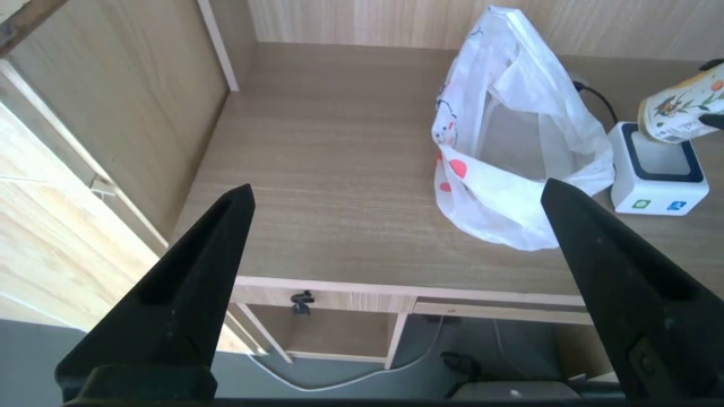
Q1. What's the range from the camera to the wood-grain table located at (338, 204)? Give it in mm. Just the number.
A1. 494

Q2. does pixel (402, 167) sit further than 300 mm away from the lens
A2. Yes

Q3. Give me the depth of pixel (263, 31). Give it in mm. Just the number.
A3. 673

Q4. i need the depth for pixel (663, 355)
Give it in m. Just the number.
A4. 0.078

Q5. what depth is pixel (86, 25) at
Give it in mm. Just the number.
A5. 338

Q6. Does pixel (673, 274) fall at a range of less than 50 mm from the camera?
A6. No

